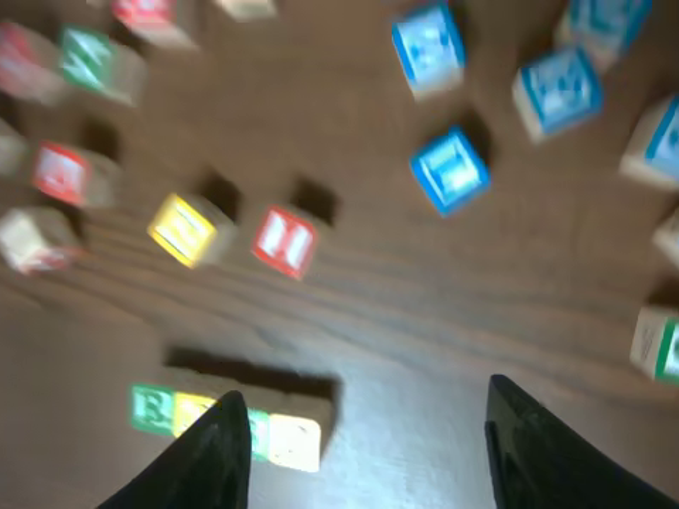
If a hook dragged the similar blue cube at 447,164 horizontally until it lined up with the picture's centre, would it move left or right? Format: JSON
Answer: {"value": "left"}
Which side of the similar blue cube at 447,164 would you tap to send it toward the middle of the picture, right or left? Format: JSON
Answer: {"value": "right"}
